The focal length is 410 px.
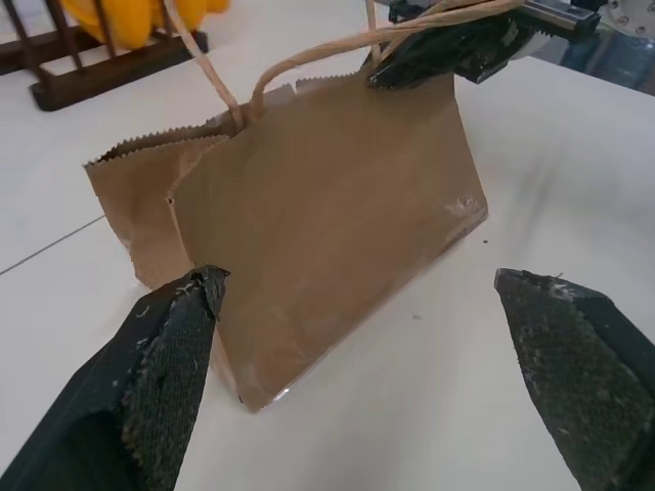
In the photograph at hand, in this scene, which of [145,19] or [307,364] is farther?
[145,19]

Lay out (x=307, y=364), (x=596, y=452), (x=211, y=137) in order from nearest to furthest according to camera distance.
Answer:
1. (x=596, y=452)
2. (x=211, y=137)
3. (x=307, y=364)

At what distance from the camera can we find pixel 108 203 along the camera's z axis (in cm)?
16.4

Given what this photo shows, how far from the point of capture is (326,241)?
20.7 cm

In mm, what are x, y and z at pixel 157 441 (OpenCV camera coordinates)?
(-28, 31, 65)

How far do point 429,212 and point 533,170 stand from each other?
0.189 m

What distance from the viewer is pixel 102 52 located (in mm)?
458

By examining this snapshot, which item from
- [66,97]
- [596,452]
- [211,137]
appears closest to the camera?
[596,452]

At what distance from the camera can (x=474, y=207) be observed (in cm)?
28.9

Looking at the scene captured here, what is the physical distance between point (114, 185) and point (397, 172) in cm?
14.6

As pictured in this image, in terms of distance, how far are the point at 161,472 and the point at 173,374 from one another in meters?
0.016

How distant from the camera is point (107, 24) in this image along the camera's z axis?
0.399 metres

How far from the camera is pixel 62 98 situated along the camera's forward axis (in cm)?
38.6

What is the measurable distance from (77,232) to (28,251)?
3.2cm

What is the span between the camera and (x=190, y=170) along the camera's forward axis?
0.150 m

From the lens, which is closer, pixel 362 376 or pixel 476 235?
pixel 362 376

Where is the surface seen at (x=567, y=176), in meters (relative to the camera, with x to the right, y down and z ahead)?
(0.229, -0.068, 0.382)

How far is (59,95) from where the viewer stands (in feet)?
1.261

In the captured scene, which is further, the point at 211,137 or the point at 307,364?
the point at 307,364

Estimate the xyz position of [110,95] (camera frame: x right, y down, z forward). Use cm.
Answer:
(-22.5, -15.8, 41.4)

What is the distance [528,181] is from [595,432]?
34.5cm

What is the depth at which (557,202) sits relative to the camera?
35.3cm

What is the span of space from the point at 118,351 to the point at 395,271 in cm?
20.1
